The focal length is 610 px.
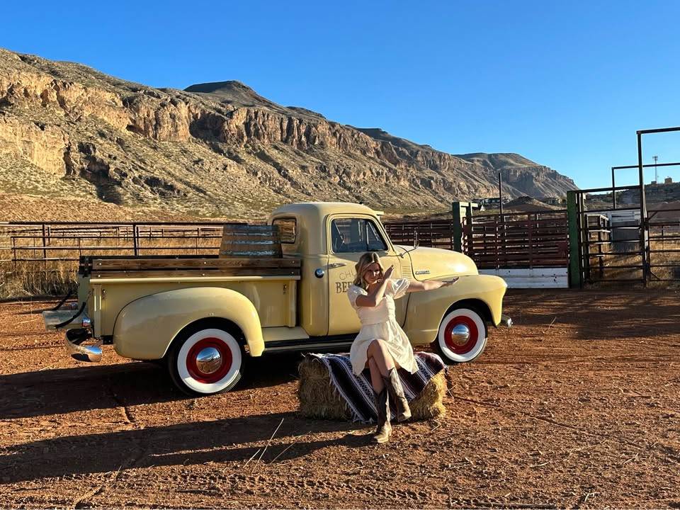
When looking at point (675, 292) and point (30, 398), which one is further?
point (675, 292)

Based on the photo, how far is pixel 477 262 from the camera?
1831 cm

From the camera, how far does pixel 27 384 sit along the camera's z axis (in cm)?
696

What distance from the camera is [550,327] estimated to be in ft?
33.7

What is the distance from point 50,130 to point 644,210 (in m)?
69.1

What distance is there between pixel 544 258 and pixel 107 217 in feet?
157

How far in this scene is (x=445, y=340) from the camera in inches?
296

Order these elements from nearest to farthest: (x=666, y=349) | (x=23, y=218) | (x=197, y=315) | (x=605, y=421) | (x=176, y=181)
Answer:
1. (x=605, y=421)
2. (x=197, y=315)
3. (x=666, y=349)
4. (x=23, y=218)
5. (x=176, y=181)

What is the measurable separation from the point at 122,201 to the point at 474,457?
6610 cm

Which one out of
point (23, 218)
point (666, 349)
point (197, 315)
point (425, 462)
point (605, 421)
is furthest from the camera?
point (23, 218)

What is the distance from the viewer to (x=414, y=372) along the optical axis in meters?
5.22

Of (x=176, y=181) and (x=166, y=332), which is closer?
(x=166, y=332)

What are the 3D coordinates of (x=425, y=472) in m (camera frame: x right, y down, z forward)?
(0.58, 1.47, 4.16)

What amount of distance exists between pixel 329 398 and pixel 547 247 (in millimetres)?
13342

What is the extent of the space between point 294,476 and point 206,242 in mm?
22404

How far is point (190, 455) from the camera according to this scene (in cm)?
462

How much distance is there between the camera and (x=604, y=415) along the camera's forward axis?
17.4 ft

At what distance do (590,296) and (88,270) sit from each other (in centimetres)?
1191

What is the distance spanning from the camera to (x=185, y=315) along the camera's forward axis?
19.7 feet

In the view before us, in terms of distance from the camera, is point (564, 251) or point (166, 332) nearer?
point (166, 332)

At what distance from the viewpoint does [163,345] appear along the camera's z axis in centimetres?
596

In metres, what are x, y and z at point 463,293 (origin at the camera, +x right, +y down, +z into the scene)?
(1.49, 0.47, 7.41)

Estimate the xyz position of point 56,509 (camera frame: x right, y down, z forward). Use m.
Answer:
(-1.70, 1.53, 3.69)
